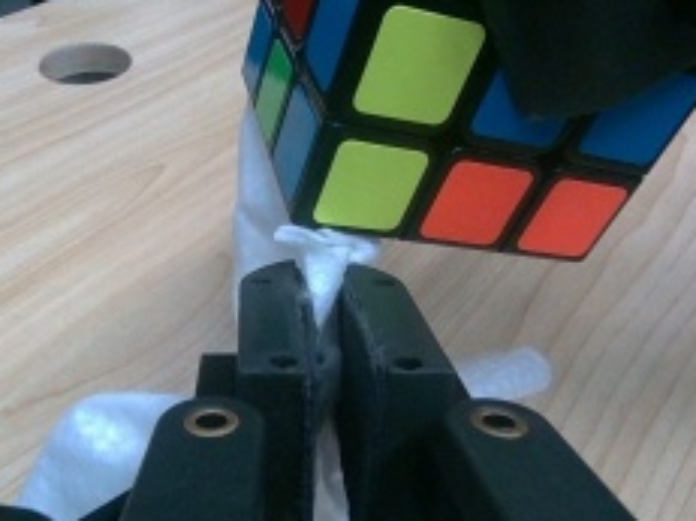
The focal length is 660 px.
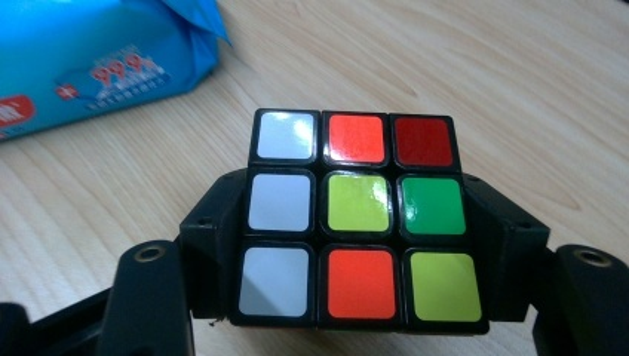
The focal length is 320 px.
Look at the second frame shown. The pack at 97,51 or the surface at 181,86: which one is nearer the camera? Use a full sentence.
Between the surface at 181,86 and the pack at 97,51, the nearer to the camera turns out to be the pack at 97,51.
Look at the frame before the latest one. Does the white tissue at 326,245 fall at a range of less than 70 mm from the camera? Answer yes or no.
No
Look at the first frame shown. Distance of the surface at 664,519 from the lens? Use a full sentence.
Looking through the camera, the surface at 664,519 is about 187 mm away.
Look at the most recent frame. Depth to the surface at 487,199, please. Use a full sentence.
The z-distance from the camera to the surface at 487,199 is 77 mm.
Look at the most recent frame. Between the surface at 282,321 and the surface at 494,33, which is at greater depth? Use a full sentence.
Of the surface at 282,321 and the surface at 494,33, the one farther from the camera is the surface at 494,33.
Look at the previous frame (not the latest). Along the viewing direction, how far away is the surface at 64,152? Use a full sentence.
Looking through the camera, the surface at 64,152 is about 284 mm away.
